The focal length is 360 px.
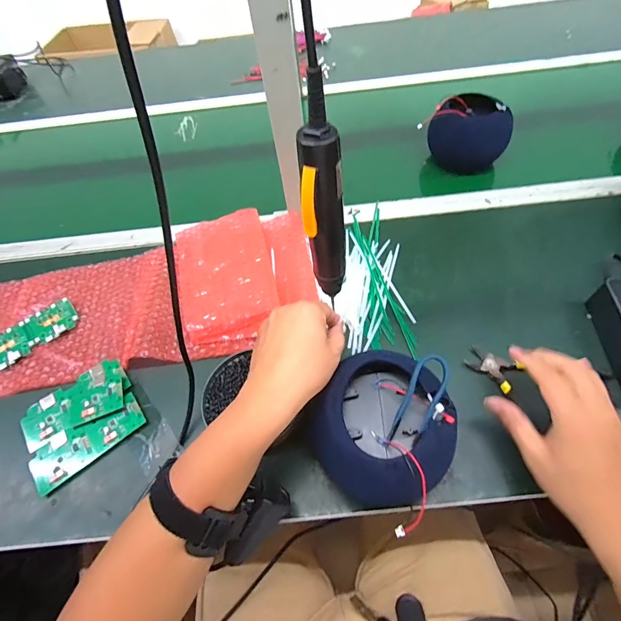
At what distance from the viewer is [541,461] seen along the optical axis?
0.32 m

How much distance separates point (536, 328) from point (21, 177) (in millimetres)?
1043

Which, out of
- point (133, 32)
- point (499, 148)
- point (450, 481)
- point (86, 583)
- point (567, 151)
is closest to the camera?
point (86, 583)

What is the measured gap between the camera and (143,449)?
412mm

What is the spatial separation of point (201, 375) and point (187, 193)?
41.7 centimetres

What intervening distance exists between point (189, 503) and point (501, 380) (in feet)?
1.11

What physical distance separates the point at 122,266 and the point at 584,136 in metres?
0.93

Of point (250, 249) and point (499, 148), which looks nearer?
point (250, 249)

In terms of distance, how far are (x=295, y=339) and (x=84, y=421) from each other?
28.4 cm

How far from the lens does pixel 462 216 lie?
0.56 meters

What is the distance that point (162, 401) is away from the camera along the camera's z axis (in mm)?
440

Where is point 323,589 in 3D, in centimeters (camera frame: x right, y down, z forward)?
(1.8, 37.5, 51.1)

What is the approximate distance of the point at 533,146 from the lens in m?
0.77

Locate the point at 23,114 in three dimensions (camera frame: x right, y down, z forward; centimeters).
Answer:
(-70.8, -48.9, 86.5)

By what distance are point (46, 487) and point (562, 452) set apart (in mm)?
507

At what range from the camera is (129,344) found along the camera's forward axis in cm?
45.5

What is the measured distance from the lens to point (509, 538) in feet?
2.74

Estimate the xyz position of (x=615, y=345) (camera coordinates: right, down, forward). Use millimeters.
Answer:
(360, 40, 414)

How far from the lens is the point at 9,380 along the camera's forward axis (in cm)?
46.5

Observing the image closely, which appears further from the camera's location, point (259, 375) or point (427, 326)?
point (427, 326)

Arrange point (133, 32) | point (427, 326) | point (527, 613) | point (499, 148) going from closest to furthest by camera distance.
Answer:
point (427, 326) < point (499, 148) < point (527, 613) < point (133, 32)

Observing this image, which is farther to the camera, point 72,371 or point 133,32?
point 133,32

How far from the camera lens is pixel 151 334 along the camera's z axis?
0.46m
